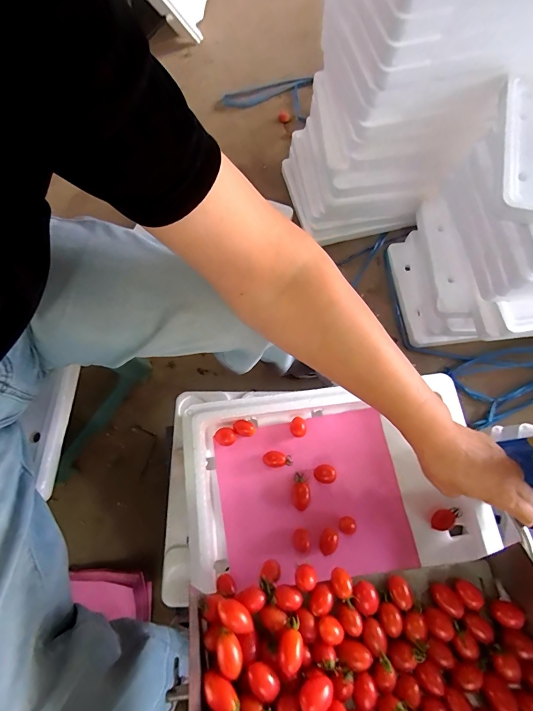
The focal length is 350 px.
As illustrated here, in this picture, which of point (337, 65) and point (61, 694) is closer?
point (61, 694)

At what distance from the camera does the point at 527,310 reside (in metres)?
0.64

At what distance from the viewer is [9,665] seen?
0.950ft

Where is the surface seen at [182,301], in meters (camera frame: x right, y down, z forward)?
(-0.081, -0.052, 0.338)

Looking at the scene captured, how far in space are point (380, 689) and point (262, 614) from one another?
0.12m

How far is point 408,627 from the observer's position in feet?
1.06

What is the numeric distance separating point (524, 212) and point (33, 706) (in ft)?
2.48

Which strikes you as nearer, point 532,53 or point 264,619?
point 264,619

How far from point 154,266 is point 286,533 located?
0.34 metres

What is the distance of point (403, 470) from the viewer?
0.46 m

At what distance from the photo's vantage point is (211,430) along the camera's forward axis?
18.53 inches

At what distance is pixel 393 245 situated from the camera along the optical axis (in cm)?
87.5

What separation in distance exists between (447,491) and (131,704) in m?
0.42

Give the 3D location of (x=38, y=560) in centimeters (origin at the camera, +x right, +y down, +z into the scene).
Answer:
(-25.0, 22.4, 38.2)

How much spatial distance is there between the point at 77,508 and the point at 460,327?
850 mm

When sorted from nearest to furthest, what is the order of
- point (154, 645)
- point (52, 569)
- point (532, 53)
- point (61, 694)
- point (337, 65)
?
point (61, 694)
point (52, 569)
point (154, 645)
point (532, 53)
point (337, 65)

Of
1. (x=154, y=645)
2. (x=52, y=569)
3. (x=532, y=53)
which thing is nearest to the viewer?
(x=52, y=569)

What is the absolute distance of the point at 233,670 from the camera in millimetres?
294

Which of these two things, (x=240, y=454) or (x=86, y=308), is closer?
(x=86, y=308)

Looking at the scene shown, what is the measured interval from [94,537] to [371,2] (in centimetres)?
99.6

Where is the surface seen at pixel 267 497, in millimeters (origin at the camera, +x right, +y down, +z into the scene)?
(1, 179, 440)

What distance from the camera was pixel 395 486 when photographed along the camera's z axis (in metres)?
0.44

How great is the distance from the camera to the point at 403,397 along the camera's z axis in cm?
31.2
